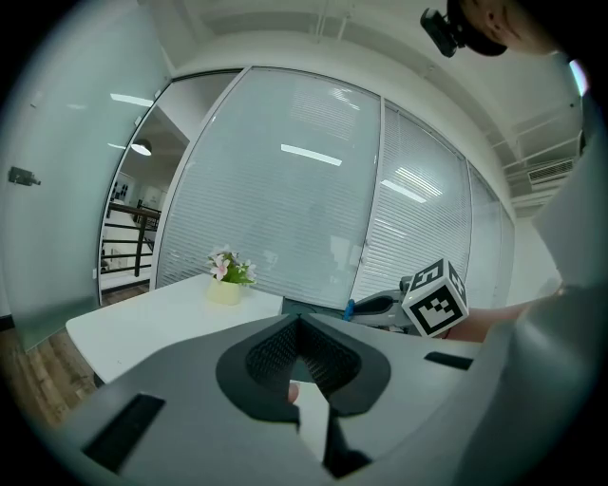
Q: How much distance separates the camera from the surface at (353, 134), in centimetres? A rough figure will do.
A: 76 cm.
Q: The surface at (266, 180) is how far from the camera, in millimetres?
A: 700 mm.
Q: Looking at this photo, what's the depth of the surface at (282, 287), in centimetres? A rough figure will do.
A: 70 cm.
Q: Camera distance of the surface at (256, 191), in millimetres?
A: 695 mm.
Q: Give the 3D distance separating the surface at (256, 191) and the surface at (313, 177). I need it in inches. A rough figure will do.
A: 12 in.
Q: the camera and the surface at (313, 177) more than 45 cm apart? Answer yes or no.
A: Yes.
